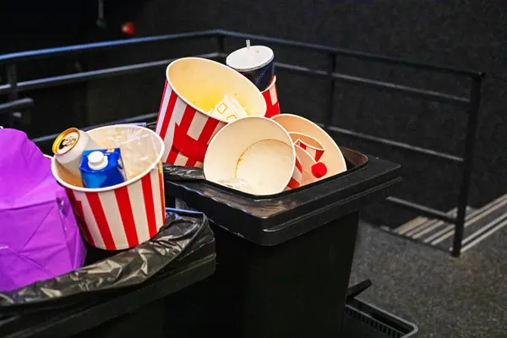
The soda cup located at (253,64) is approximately 0.3ft in width.
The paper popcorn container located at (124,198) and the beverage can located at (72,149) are 0.4ft apart.
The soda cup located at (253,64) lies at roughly 6.8ft from the camera.
